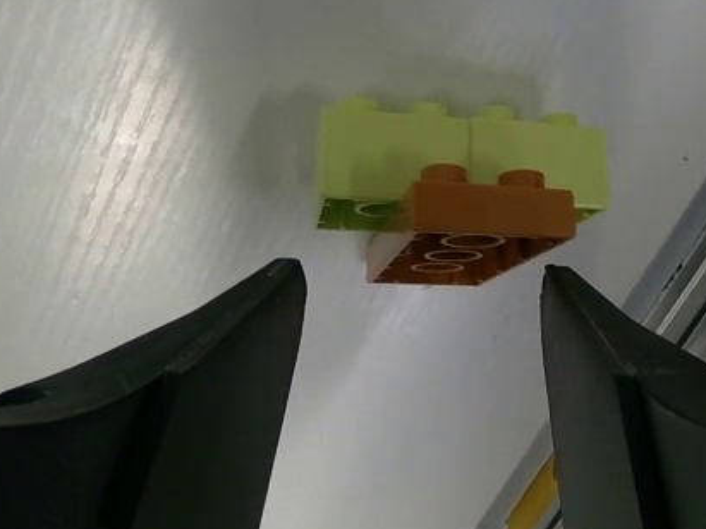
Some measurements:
[request] What is the projected distance from the fingertips to the lime green lego at 553,145 along the approach direction? Tell me briefly.
[reply] 0.9 in.
[request] Please say distance from gripper finger tip until the orange-brown lego at 459,232. Tell me briefly.
[reply] It measures 1.2 in.
[request] Is the lime green lego at 553,145 on the gripper's line, within 1.9 in? (yes/no)
[reply] yes
